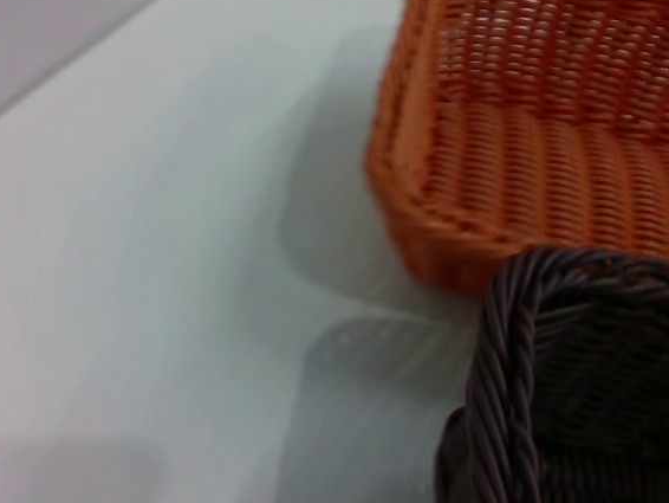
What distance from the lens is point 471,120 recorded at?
0.442 m

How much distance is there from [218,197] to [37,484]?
7.02 inches

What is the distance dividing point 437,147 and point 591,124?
0.102 metres

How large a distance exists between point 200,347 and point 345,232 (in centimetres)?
10.5

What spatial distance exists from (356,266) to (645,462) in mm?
167

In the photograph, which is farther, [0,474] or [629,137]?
[629,137]

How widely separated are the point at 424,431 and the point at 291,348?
0.251 feet

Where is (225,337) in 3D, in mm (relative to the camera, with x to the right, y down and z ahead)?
(-55, 44, 363)

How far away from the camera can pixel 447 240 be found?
1.022ft

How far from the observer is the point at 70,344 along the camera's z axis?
14.00 inches

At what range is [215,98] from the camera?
1.520ft

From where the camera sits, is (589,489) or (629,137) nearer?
(589,489)

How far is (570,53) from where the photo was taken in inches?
17.28

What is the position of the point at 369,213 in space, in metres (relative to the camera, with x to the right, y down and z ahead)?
(0.020, -0.022, 0.416)

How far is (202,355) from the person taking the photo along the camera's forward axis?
35.6cm

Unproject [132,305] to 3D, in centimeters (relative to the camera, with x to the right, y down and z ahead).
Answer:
(-10.4, 2.8, 37.1)

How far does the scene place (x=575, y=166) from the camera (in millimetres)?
430

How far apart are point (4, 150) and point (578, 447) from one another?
34.5 cm

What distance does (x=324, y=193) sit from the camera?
0.421 meters

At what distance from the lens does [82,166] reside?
41.8 cm
